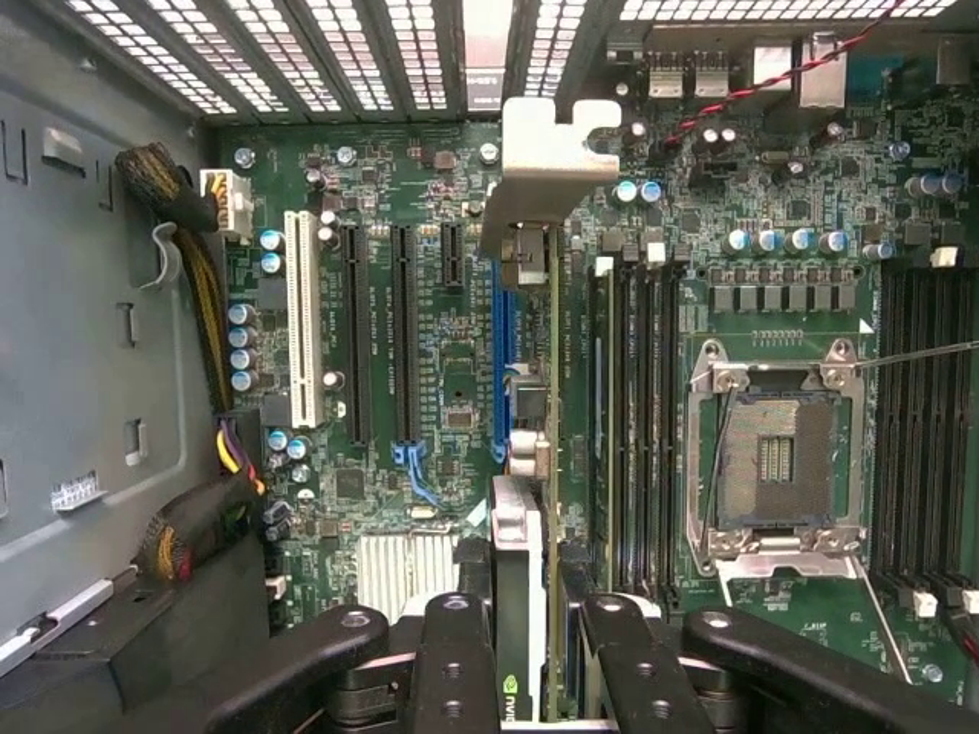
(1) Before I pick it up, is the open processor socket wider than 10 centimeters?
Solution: No
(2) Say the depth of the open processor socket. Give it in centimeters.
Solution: 25.7
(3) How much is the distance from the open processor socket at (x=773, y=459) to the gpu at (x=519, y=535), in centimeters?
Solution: 16.6
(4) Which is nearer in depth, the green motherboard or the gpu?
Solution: gpu
